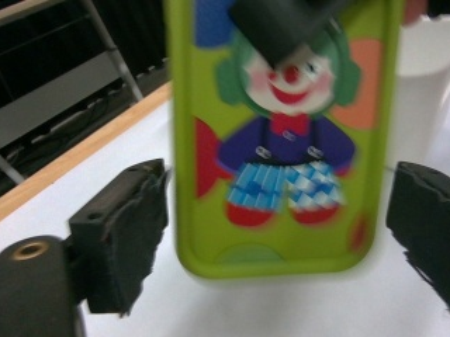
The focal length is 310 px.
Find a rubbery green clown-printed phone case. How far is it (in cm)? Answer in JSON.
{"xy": [280, 138], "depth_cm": 10.1}
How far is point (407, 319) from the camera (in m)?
0.18
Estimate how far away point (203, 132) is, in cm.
9.9
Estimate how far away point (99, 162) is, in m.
0.39
